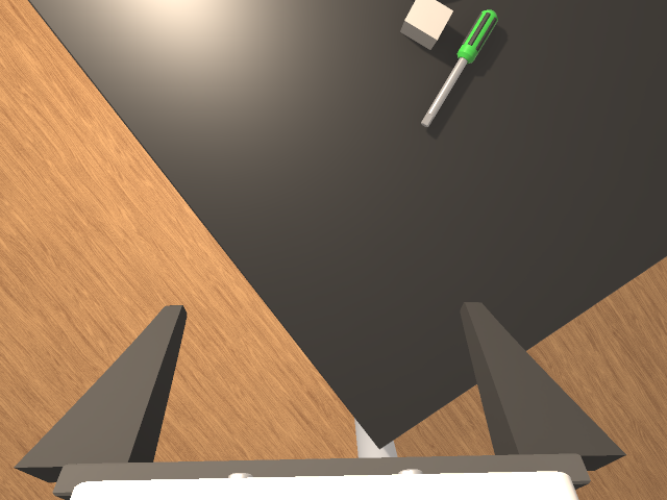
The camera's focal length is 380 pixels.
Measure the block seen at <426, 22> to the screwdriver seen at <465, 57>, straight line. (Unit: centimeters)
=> 4.5 centimeters
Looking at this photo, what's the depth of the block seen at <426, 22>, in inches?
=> 12.7 inches
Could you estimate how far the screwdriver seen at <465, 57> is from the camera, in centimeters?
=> 33.5 centimeters
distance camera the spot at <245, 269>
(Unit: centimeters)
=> 37.3 centimeters
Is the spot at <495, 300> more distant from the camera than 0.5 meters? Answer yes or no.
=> no
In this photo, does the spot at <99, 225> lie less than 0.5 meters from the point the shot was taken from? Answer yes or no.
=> no
